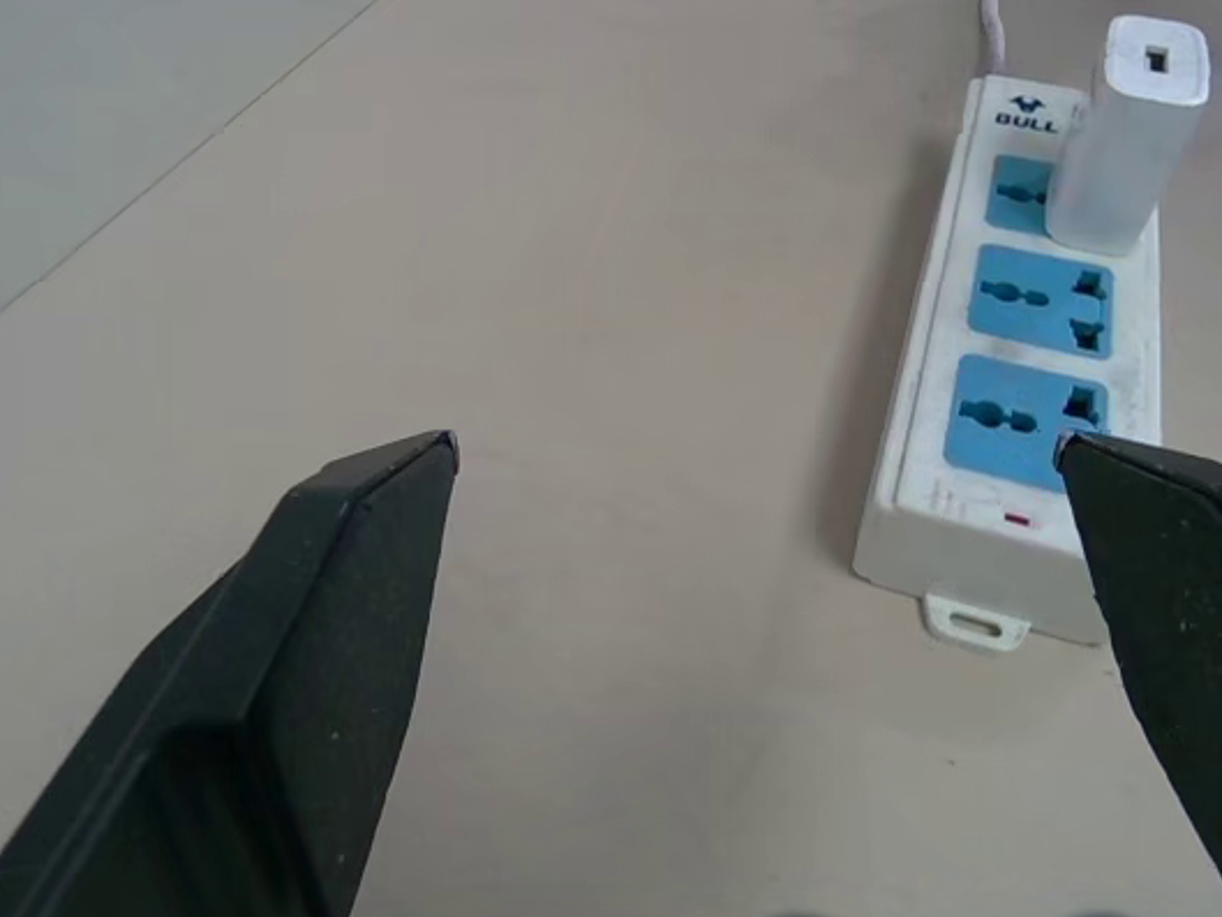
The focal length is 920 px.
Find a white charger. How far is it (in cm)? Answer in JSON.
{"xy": [1130, 137], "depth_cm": 21.1}
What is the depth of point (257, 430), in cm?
24.2
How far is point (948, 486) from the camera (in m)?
0.19
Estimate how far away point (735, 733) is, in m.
0.19
